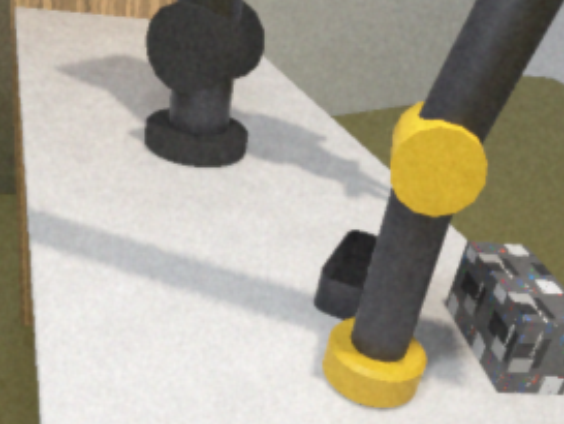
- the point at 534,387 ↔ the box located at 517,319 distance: 7 centimetres.
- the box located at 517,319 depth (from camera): 53 centimetres.
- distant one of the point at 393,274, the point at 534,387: The point at 534,387.
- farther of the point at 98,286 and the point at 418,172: The point at 98,286.
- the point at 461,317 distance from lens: 62 centimetres.
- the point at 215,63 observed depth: 79 centimetres.
